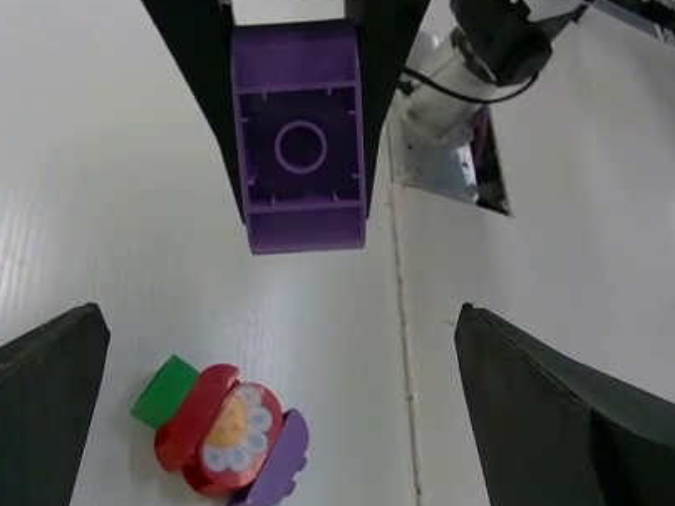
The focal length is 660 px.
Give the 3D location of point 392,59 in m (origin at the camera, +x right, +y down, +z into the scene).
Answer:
(0.015, -0.054, 0.183)

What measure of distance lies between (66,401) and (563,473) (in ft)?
0.298

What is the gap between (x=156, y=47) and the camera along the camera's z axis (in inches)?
19.76

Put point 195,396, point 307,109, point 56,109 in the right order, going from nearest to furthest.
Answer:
point 307,109
point 195,396
point 56,109

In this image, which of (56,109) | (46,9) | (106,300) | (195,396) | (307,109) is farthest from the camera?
(46,9)

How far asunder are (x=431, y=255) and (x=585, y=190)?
0.250 m

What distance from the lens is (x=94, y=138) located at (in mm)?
439

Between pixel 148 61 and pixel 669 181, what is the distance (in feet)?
2.045

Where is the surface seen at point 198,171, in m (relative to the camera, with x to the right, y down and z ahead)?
(-0.101, -0.059, 0.470)

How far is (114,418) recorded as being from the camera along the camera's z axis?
14.47 inches

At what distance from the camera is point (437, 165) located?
1.966 ft

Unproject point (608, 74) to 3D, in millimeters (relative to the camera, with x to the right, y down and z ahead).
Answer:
(345, -227, 844)

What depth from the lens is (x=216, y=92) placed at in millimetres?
184

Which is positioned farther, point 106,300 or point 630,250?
point 630,250

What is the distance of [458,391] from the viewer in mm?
494

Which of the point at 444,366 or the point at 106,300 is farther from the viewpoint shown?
the point at 444,366

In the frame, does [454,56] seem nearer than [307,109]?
No

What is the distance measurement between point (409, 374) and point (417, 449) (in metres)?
0.054

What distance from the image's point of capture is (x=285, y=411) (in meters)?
0.422

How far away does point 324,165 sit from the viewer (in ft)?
0.559

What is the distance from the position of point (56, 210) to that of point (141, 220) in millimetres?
54

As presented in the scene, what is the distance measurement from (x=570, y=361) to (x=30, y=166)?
15.13 inches

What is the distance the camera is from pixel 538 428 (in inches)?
4.02
